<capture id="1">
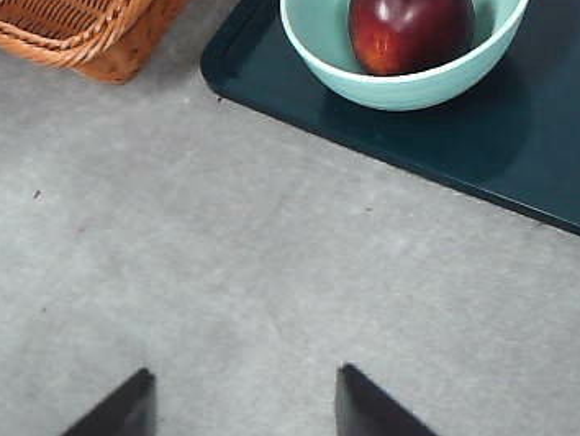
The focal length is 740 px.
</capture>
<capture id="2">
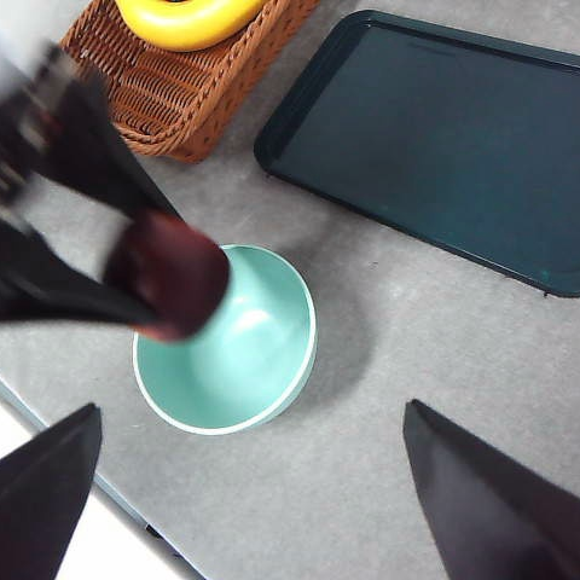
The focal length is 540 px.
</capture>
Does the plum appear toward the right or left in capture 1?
Right

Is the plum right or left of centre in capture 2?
Left

